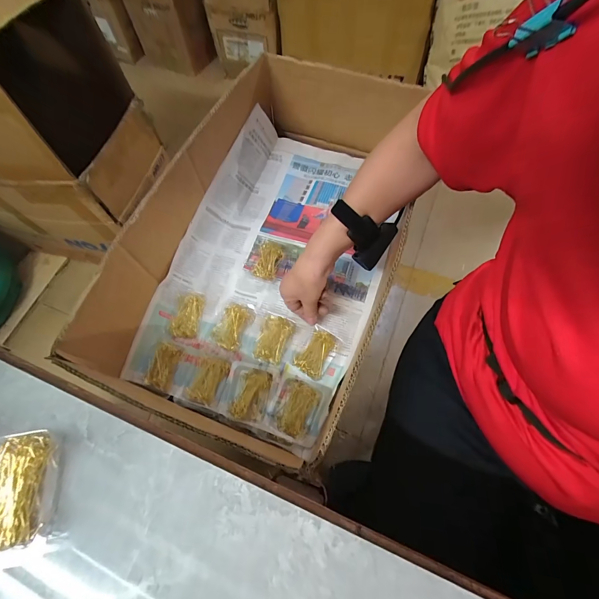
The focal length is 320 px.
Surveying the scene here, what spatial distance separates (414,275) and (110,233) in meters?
1.002

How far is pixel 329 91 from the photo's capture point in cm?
59.4

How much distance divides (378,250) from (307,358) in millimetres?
196

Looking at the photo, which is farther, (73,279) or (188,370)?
(73,279)

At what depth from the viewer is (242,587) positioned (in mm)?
218

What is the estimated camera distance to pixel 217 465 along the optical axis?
0.252 meters

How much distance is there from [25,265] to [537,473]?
168.2 cm

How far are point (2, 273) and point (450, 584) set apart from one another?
5.193 feet

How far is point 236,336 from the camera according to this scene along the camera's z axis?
1.712 feet

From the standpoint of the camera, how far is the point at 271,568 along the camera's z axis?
22.2cm

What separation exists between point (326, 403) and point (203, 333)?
23.4 cm

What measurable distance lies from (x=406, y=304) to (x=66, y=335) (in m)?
0.983

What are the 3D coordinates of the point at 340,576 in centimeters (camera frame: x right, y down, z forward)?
(2.8, 18.6, 21.7)

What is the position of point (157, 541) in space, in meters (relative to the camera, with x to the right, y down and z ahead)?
(-0.102, 0.174, 0.233)

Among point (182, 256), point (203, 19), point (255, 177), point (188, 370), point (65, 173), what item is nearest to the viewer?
point (188, 370)

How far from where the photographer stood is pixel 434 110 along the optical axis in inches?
12.06

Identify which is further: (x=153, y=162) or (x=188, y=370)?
(x=153, y=162)

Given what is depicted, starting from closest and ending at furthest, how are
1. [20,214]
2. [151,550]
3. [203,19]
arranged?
[151,550]
[20,214]
[203,19]

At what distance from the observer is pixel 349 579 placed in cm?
21.7

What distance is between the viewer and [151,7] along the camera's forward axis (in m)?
1.719

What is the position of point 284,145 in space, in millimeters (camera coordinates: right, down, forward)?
(-31, -326, 687)

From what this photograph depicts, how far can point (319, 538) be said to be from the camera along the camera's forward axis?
22.7cm
